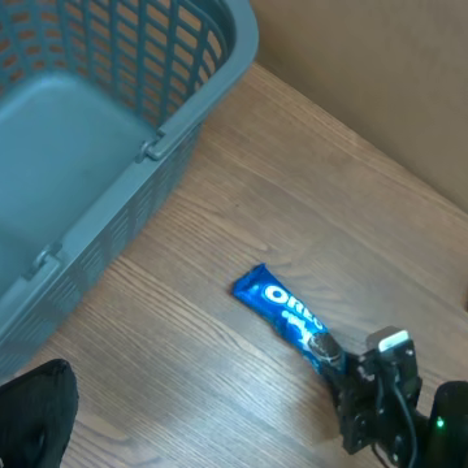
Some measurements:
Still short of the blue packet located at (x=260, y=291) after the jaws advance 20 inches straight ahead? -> no
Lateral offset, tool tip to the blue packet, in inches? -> 1.7 inches to the left
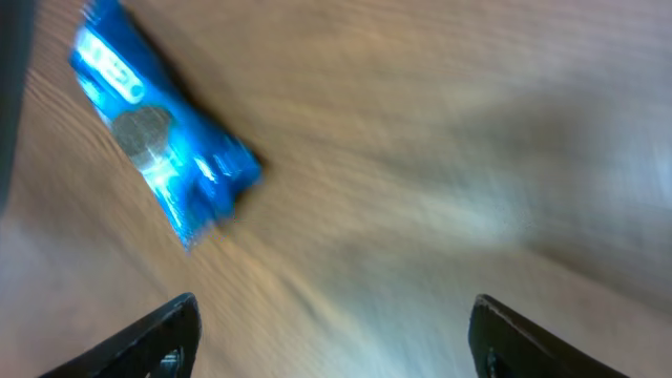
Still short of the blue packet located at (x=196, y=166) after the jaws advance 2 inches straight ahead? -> yes
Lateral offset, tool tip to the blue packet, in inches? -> 2.5 inches to the left
